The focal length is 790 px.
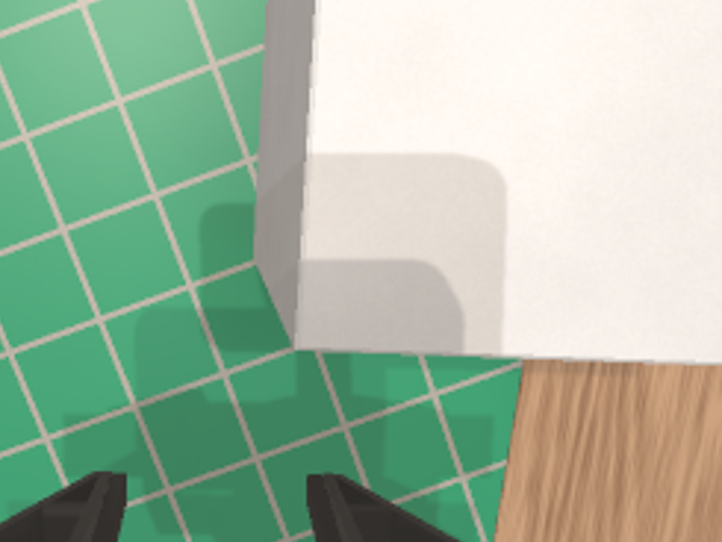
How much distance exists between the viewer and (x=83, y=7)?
207mm

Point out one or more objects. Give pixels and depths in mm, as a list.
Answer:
- box (579, 136): 136 mm

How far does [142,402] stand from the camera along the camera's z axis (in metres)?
0.230

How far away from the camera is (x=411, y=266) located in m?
0.134

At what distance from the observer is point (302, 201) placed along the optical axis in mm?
131

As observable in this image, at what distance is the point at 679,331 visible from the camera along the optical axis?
146 mm

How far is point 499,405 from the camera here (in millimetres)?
252

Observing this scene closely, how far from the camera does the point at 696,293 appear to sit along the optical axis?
14.5cm

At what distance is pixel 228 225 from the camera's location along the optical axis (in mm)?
226
